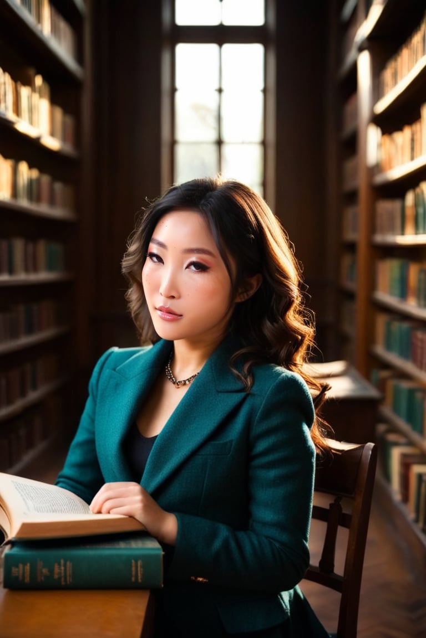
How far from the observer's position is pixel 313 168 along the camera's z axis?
7.20 meters

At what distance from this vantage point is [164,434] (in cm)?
136

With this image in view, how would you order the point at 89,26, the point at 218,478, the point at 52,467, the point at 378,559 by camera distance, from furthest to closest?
the point at 89,26 → the point at 52,467 → the point at 378,559 → the point at 218,478

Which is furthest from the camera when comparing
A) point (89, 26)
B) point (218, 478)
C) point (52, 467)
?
point (89, 26)

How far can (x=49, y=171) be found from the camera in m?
6.11

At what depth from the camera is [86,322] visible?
6.45 meters

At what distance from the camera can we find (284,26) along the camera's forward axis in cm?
706

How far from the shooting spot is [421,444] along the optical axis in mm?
4070

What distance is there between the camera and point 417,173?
16.1 ft

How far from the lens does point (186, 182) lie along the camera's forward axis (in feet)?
4.81

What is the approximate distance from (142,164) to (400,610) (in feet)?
16.6

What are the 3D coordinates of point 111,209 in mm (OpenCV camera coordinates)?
(-959, -1032, 7117)

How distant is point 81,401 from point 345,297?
2.59 m

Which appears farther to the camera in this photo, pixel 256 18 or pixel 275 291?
pixel 256 18

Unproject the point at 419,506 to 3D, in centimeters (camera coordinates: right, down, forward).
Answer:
(108, 98, 396)

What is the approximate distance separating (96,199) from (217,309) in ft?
19.2

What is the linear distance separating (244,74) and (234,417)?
6539 millimetres

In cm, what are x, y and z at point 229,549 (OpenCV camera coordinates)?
(3, 38, 124)

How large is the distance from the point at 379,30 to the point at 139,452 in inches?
178

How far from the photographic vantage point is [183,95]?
291 inches

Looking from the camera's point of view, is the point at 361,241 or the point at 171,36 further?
the point at 171,36

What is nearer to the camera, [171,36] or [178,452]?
[178,452]

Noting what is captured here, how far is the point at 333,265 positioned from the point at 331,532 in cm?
564
